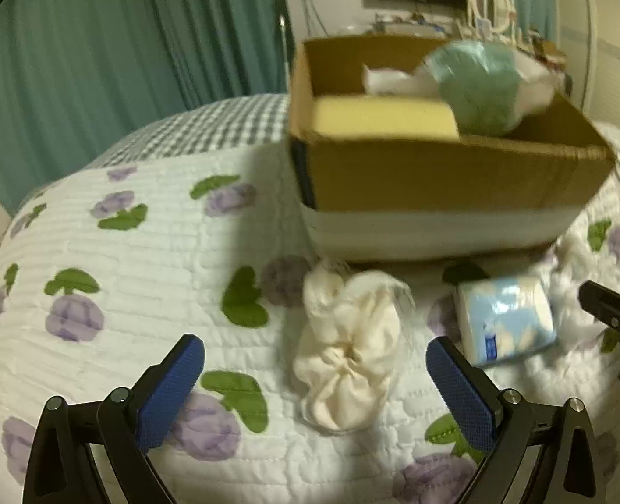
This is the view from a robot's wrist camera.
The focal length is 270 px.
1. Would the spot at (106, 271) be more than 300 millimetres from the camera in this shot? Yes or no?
No.
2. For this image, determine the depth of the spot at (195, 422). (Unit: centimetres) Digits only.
11.7
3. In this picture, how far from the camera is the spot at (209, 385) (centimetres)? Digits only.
13.7
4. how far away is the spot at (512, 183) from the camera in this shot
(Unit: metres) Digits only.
0.103
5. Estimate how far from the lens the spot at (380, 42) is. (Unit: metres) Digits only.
0.190
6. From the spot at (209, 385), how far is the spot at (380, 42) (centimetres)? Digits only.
30.4
